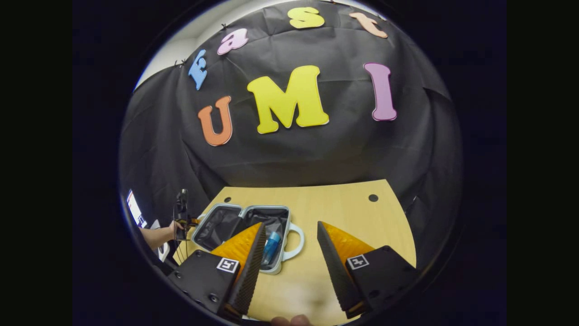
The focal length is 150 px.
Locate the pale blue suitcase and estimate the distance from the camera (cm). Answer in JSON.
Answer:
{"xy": [267, 270], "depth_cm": 38.6}

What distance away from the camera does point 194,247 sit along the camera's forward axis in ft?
1.689

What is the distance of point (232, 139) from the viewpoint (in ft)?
2.538

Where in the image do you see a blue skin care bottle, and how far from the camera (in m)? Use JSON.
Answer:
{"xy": [271, 246], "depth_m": 0.461}

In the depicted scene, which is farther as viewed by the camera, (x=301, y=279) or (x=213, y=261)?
(x=301, y=279)

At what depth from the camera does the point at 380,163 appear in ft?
2.197

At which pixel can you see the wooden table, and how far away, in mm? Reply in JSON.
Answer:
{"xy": [344, 203], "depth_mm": 652}

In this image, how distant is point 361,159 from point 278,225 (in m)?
0.534

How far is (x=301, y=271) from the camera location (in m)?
0.403

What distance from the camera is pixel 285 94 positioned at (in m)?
0.579

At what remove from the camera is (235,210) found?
0.705 metres

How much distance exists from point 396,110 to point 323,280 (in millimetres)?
840

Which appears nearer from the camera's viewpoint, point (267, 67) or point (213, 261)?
point (213, 261)

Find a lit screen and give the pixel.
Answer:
[135, 208]

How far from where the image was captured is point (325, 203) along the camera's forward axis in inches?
26.93

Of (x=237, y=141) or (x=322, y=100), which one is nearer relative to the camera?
(x=322, y=100)

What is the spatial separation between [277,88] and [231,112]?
28.1cm

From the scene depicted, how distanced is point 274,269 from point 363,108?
78.4 cm

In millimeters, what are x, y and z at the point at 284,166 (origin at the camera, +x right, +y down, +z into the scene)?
(-18, -64, 806)

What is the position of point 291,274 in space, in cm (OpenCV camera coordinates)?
(1.4, 37.5, 39.9)

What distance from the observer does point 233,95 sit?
626mm
